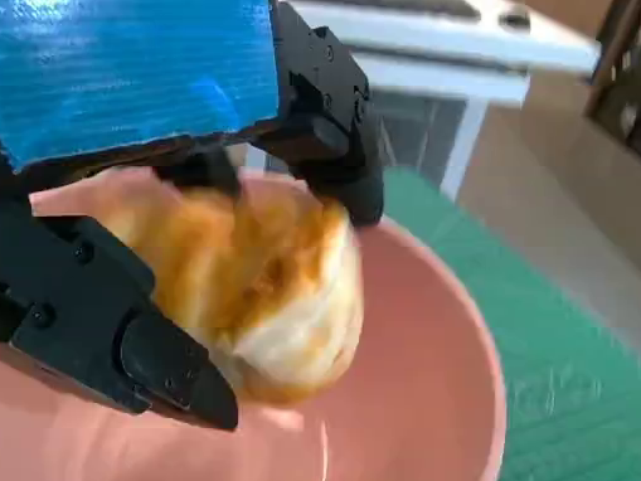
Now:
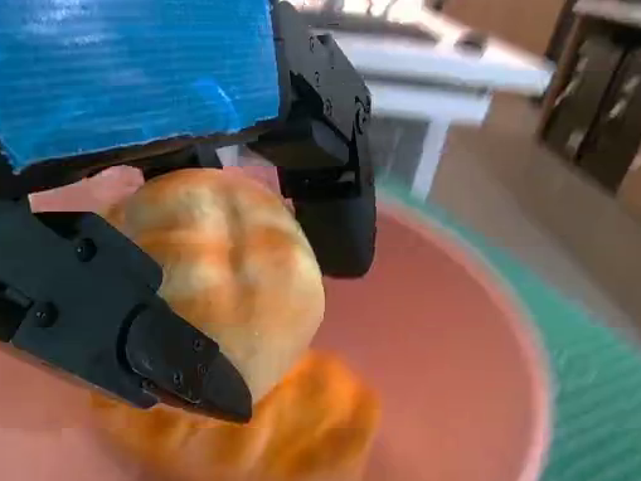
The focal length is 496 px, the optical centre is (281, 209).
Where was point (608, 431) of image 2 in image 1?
[600, 447]
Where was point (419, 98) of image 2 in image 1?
[456, 78]
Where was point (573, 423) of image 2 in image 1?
[564, 437]
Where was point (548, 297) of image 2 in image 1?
[559, 303]
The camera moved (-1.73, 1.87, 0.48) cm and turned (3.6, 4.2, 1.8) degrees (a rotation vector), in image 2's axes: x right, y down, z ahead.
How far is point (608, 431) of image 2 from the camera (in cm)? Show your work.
Same point in image 1: (600, 447)
Lens distortion: small
With the camera's turn undone = (600, 447) rotated by (-3.6, -4.2, -1.8) degrees = (567, 465)
Shift in x = 567 - 608 = -41 px
Pixels from centre = 567 - 281 = 286 px
Depth = (focal length × move right - pixels from centre × move ahead) / shift = (496 × (-1.73) - 286 × 0.48) / (-41) = (-858.08 - 137.28) / (-41) = -995.36 / (-41) = 24.3 cm
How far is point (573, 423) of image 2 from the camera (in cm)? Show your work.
Same point in image 1: (564, 437)
Lens distortion: small
With the camera's turn undone = (564, 437) rotated by (-3.6, -4.2, -1.8) degrees = (533, 458)
Shift in x = 533 - 573 = -40 px
Pixels from centre = 533 - 281 = 252 px
Depth = (focal length × move right - pixels from centre × move ahead) / shift = (496 × (-1.73) - 252 × 0.48) / (-40) = (-858.08 - 120.96) / (-40) = -979.04 / (-40) = 24.5 cm
